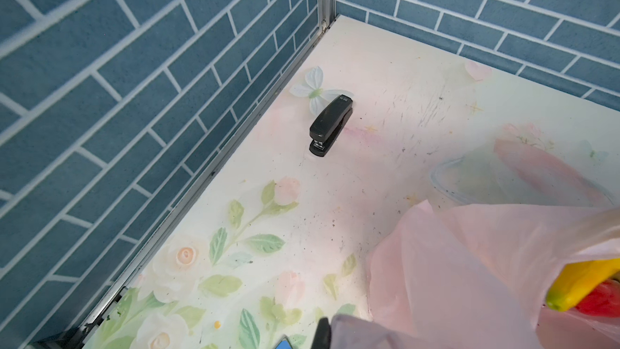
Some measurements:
How far off is the black stapler from the fingertips in each gripper direction? Report lengths in centimeters. Roughly is fine. Don't use digits.
Answer: Right one centimetre; up one centimetre; forward thirty centimetres.
